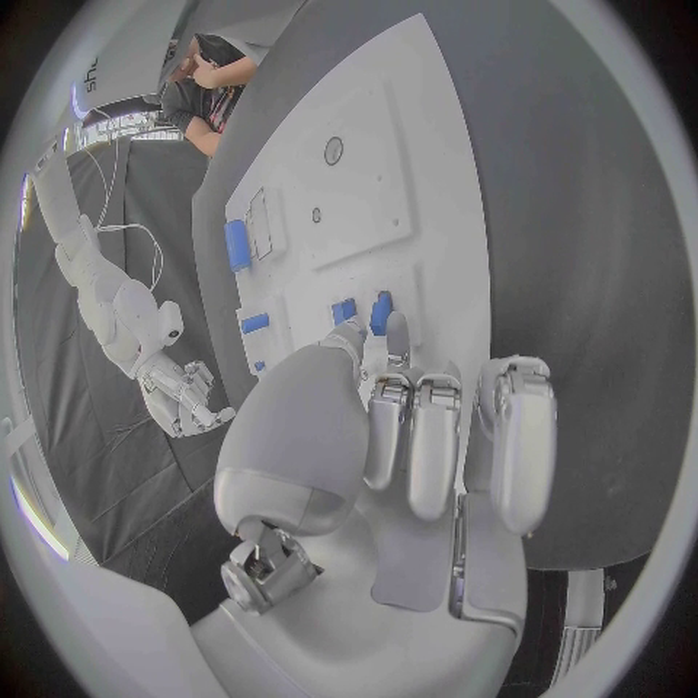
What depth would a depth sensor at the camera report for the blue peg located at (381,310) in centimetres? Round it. 14 cm.
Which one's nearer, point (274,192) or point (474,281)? Point (474,281).
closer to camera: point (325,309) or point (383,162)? Point (383,162).
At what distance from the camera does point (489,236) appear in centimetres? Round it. 11 cm.
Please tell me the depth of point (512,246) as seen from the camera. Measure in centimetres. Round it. 10 cm.
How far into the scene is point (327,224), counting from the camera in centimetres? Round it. 17 cm.
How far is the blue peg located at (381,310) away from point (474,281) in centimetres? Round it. 7 cm.
